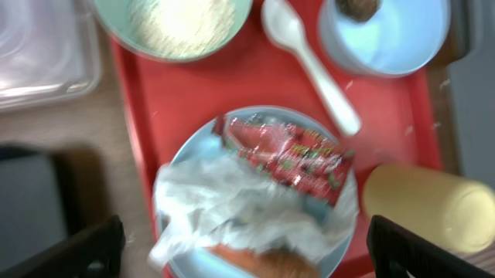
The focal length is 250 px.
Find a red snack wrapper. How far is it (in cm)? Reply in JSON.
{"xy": [289, 151], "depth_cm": 23.3}
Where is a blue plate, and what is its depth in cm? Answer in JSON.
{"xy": [198, 265], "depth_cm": 22.9}
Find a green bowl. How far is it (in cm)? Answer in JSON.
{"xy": [112, 20], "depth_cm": 18.4}
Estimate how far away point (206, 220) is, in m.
0.193
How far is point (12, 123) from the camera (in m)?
0.210
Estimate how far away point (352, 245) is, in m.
0.265
